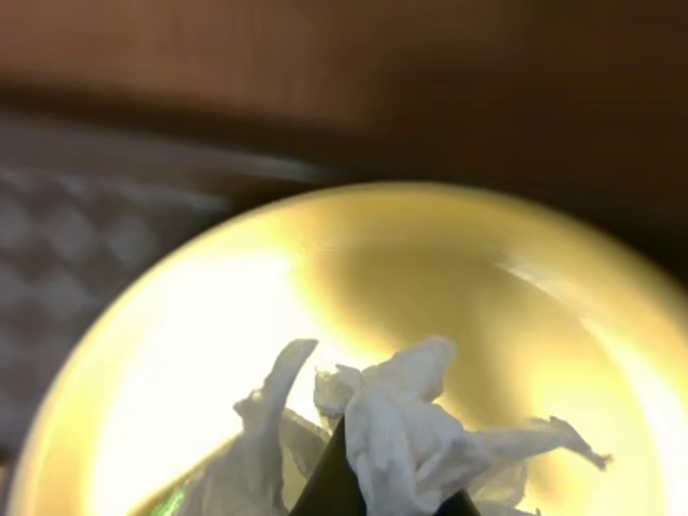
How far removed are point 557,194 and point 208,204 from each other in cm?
9.9

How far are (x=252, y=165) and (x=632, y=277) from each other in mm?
104

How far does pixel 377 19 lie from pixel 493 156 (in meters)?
0.051

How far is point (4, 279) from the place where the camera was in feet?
0.524

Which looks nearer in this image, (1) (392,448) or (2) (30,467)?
(1) (392,448)

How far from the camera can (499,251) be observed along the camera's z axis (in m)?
0.132

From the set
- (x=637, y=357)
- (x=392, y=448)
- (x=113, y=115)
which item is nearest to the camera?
(x=392, y=448)

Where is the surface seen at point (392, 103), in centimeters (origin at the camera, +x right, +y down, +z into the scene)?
(1.4, -4.3, 15.1)

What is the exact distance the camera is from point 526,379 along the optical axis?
0.138m

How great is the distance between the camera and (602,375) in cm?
13.6

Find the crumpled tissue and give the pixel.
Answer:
(418, 433)

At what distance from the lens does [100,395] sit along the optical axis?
14.1 cm

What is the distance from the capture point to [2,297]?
0.160m

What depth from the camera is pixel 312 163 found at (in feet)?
0.501

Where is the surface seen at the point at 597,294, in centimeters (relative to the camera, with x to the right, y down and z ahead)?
(6.3, 0.9, 12.9)

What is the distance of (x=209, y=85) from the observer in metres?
0.154

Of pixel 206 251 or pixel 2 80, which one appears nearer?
pixel 206 251

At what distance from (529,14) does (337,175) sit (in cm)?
7.0
